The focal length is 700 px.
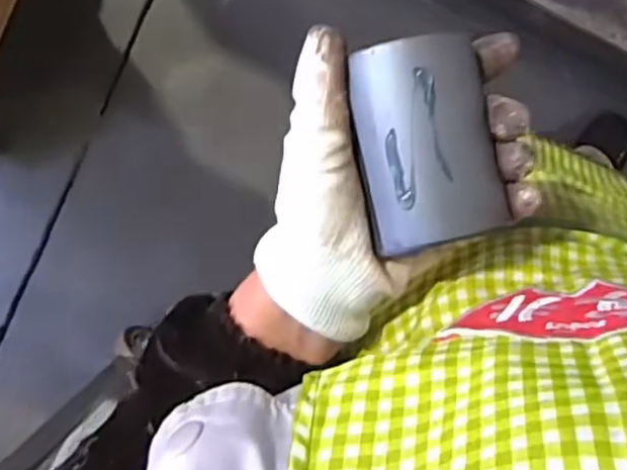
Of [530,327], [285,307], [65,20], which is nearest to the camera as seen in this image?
[530,327]

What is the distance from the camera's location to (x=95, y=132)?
1.400 meters

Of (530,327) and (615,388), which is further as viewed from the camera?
(530,327)

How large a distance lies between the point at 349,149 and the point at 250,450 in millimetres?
131

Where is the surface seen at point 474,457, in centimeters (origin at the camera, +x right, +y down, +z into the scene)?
(5.0, 6.8, 22.1)

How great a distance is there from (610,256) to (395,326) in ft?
0.399

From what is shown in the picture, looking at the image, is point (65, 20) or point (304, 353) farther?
point (65, 20)

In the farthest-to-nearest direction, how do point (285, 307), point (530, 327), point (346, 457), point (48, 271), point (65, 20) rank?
point (48, 271), point (65, 20), point (285, 307), point (530, 327), point (346, 457)

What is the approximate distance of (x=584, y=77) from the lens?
3.792 feet

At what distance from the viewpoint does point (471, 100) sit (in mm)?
314

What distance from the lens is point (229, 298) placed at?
0.357 m

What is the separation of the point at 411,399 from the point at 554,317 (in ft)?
0.257

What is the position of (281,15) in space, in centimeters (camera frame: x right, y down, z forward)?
(-5.8, -40.4, 127.8)

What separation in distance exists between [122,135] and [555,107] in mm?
816

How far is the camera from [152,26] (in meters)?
1.310

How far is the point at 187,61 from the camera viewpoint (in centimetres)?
133.1

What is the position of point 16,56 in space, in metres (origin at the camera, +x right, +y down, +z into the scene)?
(-0.530, -0.330, 1.346)

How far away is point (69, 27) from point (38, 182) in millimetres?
299

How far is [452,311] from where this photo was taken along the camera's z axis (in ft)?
1.120

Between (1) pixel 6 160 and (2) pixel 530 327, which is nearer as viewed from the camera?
(2) pixel 530 327

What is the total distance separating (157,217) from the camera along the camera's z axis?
1.433 m

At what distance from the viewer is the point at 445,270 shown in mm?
371

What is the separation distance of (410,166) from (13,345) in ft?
4.494
